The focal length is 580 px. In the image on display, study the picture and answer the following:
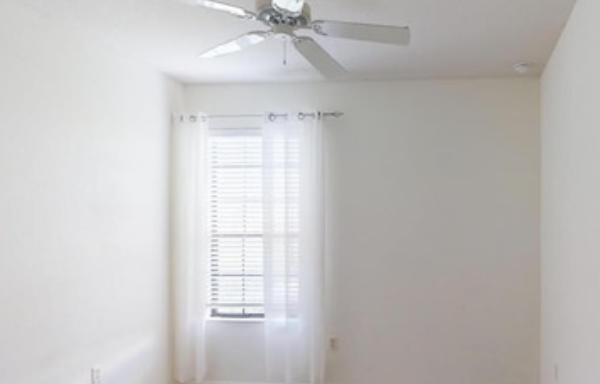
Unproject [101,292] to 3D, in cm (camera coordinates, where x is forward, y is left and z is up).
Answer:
(407, 132, -69)

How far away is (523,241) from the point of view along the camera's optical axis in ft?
15.0

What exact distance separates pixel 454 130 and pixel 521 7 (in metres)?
1.68

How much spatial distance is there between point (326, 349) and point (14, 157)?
9.06 feet

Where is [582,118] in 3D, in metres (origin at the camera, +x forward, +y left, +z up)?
(2.85, -1.43, 0.37)

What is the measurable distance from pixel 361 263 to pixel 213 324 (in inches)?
55.2

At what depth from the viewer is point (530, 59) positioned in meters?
4.12

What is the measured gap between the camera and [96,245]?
13.3 feet

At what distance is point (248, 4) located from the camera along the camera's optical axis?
3.29 m

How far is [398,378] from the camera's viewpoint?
4.73 metres

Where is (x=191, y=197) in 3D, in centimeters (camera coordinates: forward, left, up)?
(506, 90, -6)

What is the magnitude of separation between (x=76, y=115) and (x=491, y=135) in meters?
3.08

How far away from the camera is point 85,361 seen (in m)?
3.86

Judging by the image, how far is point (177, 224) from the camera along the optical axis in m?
5.14

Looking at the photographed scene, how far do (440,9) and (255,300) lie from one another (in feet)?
9.50

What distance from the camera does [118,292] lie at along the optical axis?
14.1ft

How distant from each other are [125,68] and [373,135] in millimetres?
1978

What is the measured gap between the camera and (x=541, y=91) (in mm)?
4519

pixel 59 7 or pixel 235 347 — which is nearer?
pixel 59 7

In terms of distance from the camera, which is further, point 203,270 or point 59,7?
point 203,270

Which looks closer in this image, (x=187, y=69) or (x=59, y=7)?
(x=59, y=7)
